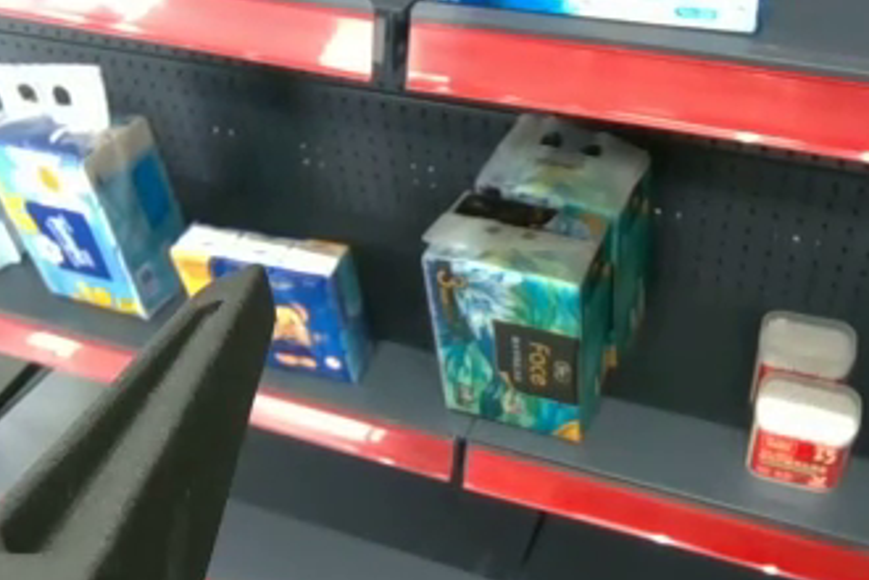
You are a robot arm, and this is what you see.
Operator: I need the width of the tall blue toothpaste box at (82, 188). Reply in plain English.
Robot: Around 15.0 cm across.
